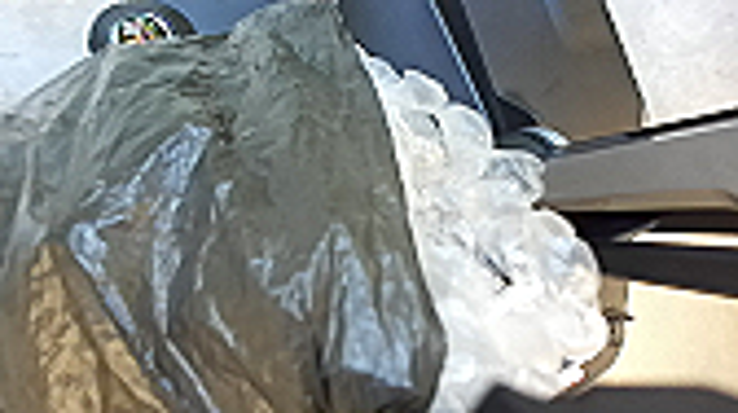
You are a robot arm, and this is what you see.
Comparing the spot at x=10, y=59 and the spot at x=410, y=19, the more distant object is the spot at x=10, y=59.
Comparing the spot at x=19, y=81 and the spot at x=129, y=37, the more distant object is the spot at x=19, y=81.
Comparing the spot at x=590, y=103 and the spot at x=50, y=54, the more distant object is the spot at x=50, y=54.
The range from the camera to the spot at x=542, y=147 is 38.8 cm.
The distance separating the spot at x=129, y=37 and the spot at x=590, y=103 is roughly 50.5 cm.
